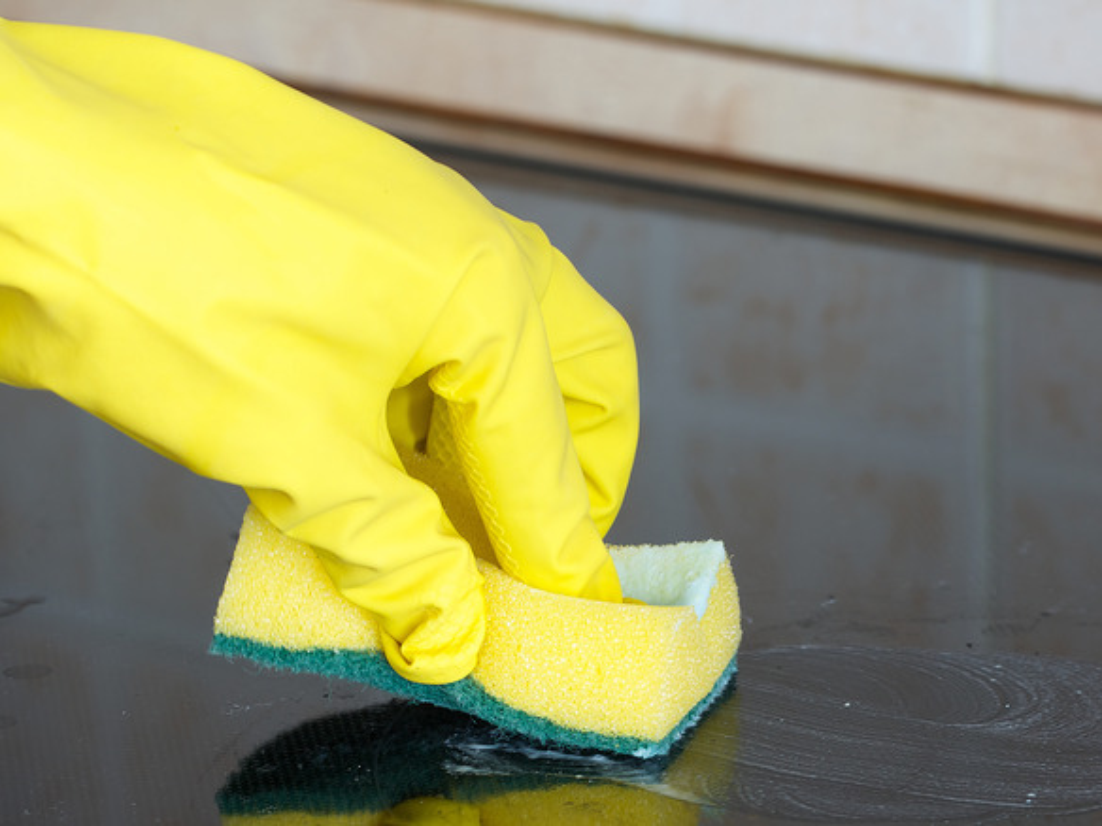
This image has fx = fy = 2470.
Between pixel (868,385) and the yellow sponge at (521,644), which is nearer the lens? The yellow sponge at (521,644), I think.
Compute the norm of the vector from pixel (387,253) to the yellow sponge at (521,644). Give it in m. ~0.089m
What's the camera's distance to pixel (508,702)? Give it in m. It's about 0.503m away.
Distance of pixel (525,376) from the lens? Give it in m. I'd estimate 0.483m.
